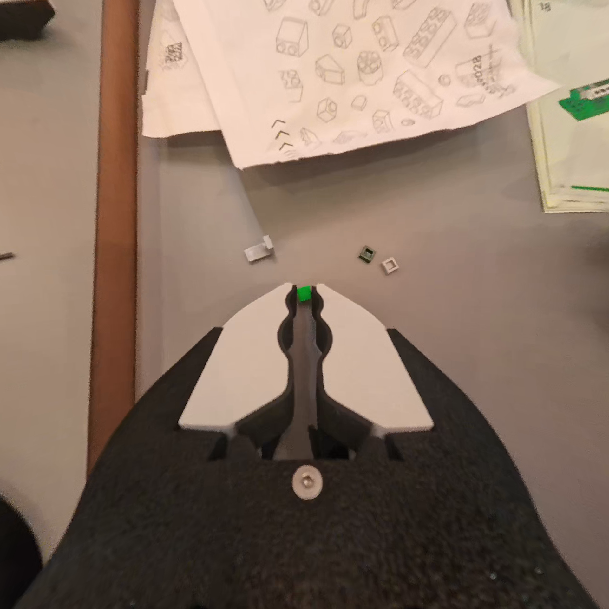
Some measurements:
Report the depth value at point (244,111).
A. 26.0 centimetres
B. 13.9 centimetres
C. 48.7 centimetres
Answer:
B.
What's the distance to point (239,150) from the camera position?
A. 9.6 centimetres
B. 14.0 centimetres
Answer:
B.
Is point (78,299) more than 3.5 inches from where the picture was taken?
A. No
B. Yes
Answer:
B.
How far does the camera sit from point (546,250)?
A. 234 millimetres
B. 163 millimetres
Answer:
B.
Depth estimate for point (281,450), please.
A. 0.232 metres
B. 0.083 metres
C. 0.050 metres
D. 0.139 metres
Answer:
D.
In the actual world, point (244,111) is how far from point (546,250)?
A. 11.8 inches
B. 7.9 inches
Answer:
B.
